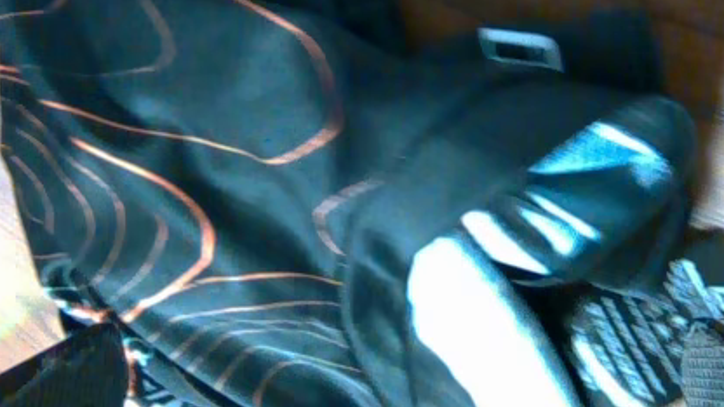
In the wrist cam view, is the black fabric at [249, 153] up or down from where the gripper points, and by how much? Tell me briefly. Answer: Target offset 0.020 metres up.
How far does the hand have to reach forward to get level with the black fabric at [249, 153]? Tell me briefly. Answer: Approximately 0.044 metres.
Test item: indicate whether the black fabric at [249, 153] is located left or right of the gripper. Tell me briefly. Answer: For the black fabric at [249, 153], it's left.
